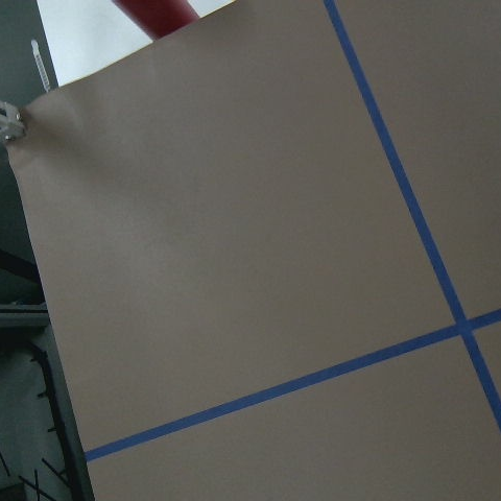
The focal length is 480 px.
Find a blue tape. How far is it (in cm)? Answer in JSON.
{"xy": [448, 333], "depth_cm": 43.1}
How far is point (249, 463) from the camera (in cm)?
46.0
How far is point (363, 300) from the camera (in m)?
0.453
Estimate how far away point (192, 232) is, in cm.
50.3
